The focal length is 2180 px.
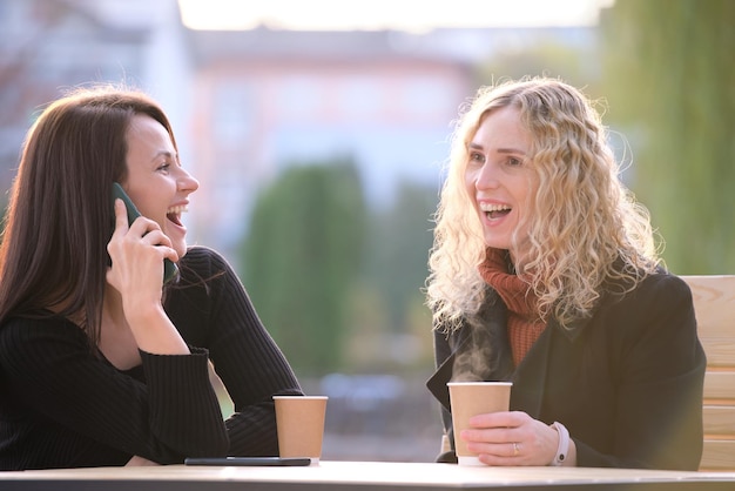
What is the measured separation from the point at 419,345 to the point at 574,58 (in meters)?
9.45

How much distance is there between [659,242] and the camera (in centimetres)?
1054

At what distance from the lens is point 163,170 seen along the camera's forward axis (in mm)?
4903

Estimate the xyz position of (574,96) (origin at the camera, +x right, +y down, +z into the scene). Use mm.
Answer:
(499, -358, 5243)

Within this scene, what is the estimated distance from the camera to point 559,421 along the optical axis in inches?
185

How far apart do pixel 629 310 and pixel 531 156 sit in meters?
0.55

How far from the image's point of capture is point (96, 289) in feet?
15.1

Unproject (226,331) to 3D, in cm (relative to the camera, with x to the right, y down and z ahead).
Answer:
(-33, 20, 513)

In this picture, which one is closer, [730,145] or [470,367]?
[470,367]

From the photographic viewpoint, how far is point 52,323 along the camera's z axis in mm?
4508

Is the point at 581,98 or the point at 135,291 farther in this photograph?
the point at 581,98

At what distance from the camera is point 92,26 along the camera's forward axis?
58.9 m

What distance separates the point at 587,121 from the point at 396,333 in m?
66.3

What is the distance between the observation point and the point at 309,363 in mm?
45393

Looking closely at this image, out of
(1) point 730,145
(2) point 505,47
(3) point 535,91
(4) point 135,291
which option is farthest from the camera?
(2) point 505,47

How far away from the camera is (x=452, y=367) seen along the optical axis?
5.12m

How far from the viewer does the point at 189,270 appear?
17.2 ft

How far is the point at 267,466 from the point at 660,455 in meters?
0.99

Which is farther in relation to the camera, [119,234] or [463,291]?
[463,291]

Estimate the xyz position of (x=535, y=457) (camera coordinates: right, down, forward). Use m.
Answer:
(0.30, 0.38, 3.91)

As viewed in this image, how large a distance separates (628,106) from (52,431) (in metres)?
7.59

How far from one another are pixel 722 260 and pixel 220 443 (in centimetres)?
622

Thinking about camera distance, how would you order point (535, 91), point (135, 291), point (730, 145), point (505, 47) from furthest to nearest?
point (505, 47)
point (730, 145)
point (535, 91)
point (135, 291)
